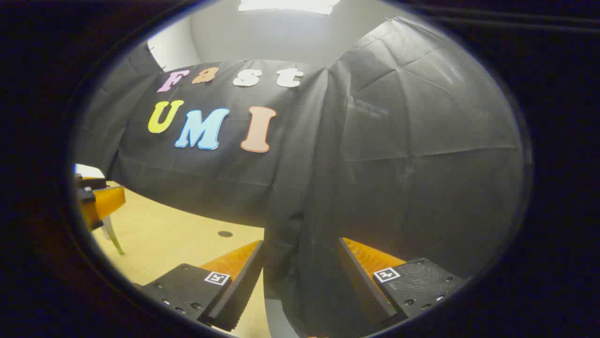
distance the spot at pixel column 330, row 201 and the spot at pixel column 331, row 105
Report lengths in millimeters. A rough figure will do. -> About 596 mm.
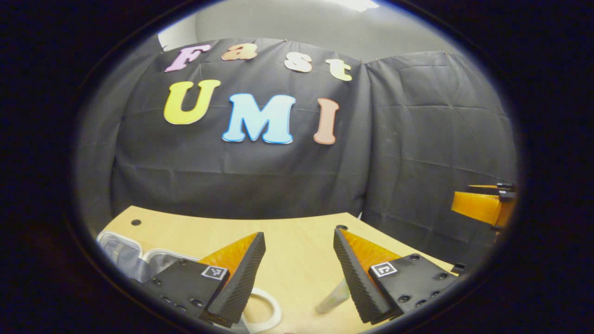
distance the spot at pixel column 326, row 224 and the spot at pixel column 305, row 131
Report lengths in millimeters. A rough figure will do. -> About 611 mm.
